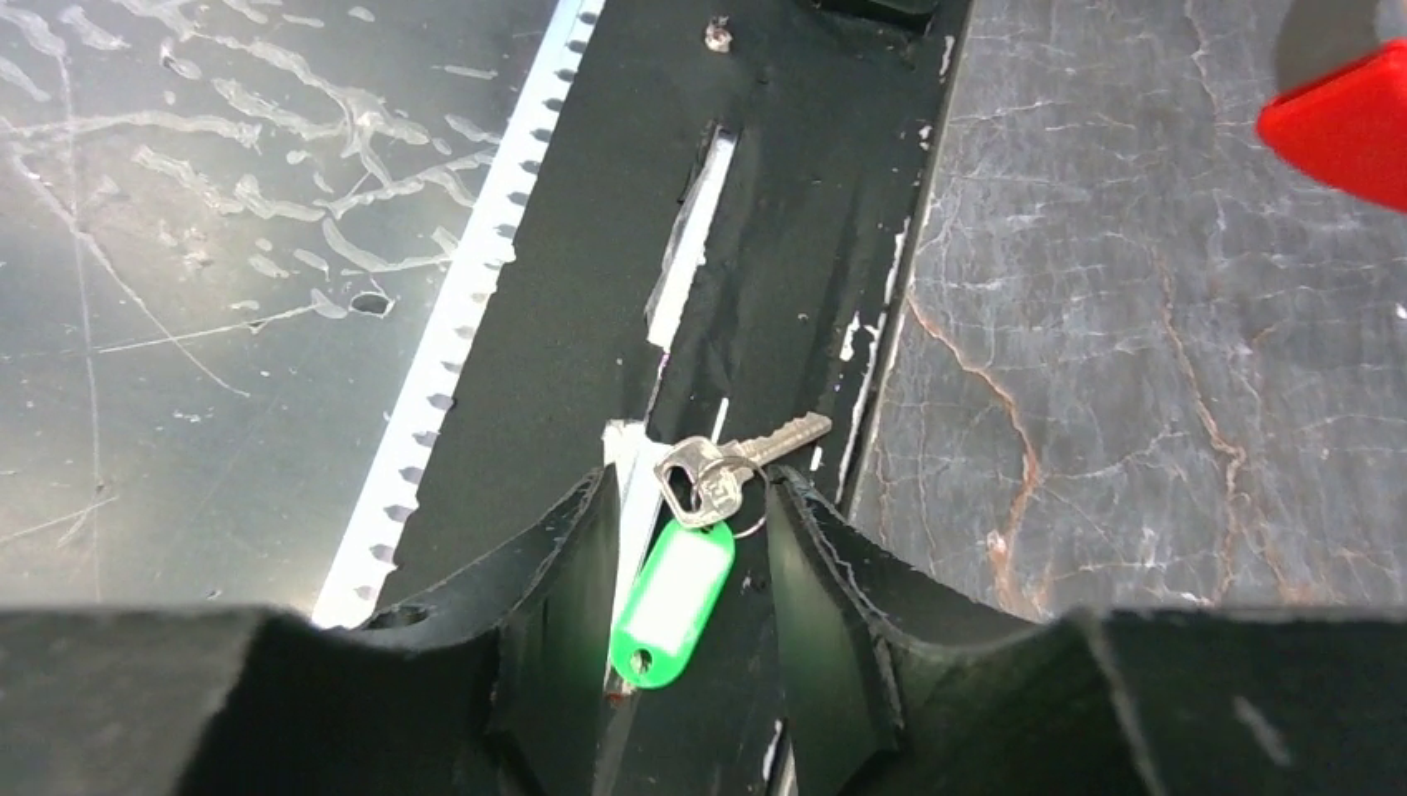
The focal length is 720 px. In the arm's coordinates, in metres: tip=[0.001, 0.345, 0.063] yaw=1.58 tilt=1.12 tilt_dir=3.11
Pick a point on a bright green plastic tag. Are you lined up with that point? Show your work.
Bright green plastic tag: at (686, 567)
Spot straight below the gripper: (677, 502)
Gap right in the image ≈ 0.003 m
Gap up in the image ≈ -0.018 m
Image right, in the arm's axes = (cos(yaw), sin(yaw)) = (cos(1.58), sin(1.58)) = (-0.009, 1.000)
Image up, in the arm's axes = (-sin(yaw), cos(yaw)) = (-1.000, -0.009)
Move = gap right × image right + gap up × image up = 0.003 × (-0.009, 1.000) + (-0.018) × (-1.000, -0.009) = (0.018, 0.003) m
Goal = tip + move = (0.001, 0.345) + (0.018, 0.003) = (0.019, 0.348) m
Distance to move = √(0.018² + 0.003²) = 0.018 m
Lined up (within 0.02 m)? 0.018 < 0.02, so yes
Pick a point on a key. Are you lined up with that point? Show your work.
Key: at (696, 451)
Spot straight below the gripper: (677, 502)
Gap right in the image ≈ 0.005 m
Gap up in the image ≈ 0.014 m
Image right, in the arm's axes = (cos(yaw), sin(yaw)) = (cos(1.58), sin(1.58)) = (-0.009, 1.000)
Image up, in the arm's axes = (-sin(yaw), cos(yaw)) = (-1.000, -0.009)
Move = gap right × image right + gap up × image up = 0.005 × (-0.009, 1.000) + 0.014 × (-1.000, -0.009) = (-0.014, 0.005) m
Goal = tip + move = (0.001, 0.345) + (-0.014, 0.005) = (-0.013, 0.350) m
Distance to move = √((-0.014)² + 0.005²) = 0.015 m
Lined up (within 0.02 m)? 0.015 < 0.02, so yes
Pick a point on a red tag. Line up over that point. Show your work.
Red tag: at (1331, 125)
Spot straight below the gripper: (677, 502)
Gap right in the image ≈ 0.095 m
Gap up in the image ≈ 0.050 m
Image right, in the arm's axes = (cos(yaw), sin(yaw)) = (cos(1.58), sin(1.58)) = (-0.009, 1.000)
Image up, in the arm's axes = (-sin(yaw), cos(yaw)) = (-1.000, -0.009)
Move = gap right × image right + gap up × image up = 0.095 × (-0.009, 1.000) + 0.050 × (-1.000, -0.009) = (-0.051, 0.095) m
Goal = tip + move = (0.001, 0.345) + (-0.051, 0.095) = (-0.050, 0.440) m
Distance to move = √((-0.051)² + 0.095²) = 0.108 m
Lined up before moving (within 0.02 m)? 0.108 ≥ 0.02, so no
